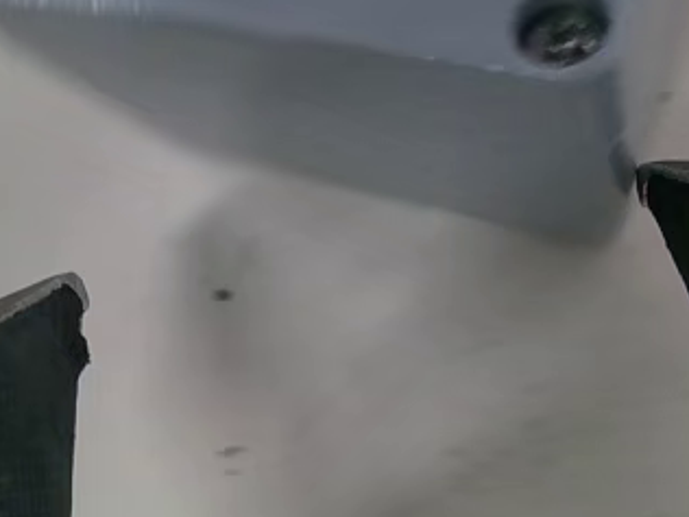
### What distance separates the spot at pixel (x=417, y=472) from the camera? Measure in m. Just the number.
0.107

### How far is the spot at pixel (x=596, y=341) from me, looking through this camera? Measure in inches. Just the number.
4.1

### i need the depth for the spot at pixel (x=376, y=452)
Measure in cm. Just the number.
10.9

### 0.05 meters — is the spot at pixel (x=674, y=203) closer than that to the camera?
no

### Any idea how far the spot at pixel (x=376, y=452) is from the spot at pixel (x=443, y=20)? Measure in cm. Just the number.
6.0

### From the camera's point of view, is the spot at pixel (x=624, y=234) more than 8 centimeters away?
yes

